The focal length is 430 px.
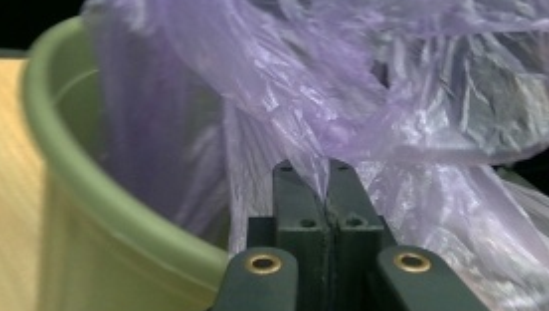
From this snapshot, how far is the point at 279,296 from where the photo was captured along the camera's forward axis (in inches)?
2.41

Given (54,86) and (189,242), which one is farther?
(54,86)

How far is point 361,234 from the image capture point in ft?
0.251

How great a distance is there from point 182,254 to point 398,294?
2.93 inches

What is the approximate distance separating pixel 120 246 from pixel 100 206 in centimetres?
2.3

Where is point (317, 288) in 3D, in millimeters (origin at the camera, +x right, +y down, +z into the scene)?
(8, 24, 78)

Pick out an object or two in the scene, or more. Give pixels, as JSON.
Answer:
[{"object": "bag", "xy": [406, 68]}]

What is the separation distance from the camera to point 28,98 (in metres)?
0.153

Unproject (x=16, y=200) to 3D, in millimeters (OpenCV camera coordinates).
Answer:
(-213, 37, 354)

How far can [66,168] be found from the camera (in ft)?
0.444

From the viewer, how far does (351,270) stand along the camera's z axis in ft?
0.254

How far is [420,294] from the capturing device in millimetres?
61

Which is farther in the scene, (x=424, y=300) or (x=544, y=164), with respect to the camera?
(x=544, y=164)

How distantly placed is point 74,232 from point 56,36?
8.8 centimetres

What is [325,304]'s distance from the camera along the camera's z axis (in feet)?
0.259

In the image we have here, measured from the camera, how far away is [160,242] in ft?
0.419

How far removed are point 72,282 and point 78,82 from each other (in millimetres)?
93

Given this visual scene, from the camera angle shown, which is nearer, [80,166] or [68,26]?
[80,166]
